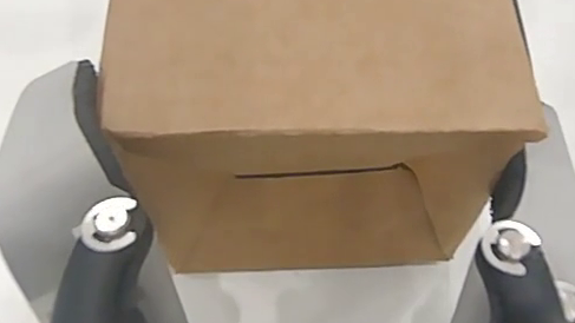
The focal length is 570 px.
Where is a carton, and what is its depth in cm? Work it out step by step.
Pixel: (314, 12)
Edges: (100, 61), (530, 61)
Size in pixels = 530 - 100 = 430 px
Actual size ≈ 7.9 cm
Distance = focal length × actual size / size in pixels = 570 × 7.9 / 430 = 10.5 cm
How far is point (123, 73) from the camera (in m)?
0.100
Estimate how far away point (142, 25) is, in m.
0.106
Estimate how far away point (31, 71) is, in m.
0.194
